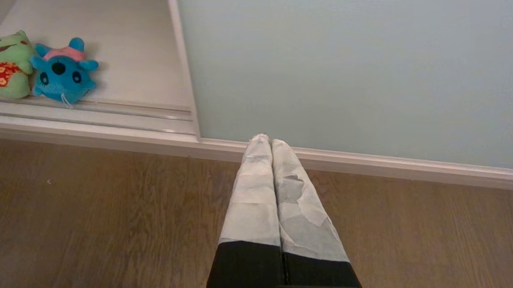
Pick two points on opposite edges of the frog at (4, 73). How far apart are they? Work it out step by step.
Actual size ≈ 16.4 cm
Edge pixels: (0, 95), (12, 34)
Apparent size = √((12 - 0)² + (95 - 34)²) = 62 px
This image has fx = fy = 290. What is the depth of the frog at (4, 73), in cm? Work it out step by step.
Depth = focal length · actual size / apparent size = 290 · 16.4 / 62 = 76.7 cm
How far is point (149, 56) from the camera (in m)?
0.83
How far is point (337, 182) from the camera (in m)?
0.83
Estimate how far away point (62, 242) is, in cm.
68.3
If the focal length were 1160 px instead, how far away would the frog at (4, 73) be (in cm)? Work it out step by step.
Depth = focal length · actual size / apparent size = 1160 · 16.4 / 62 = 306.8 cm
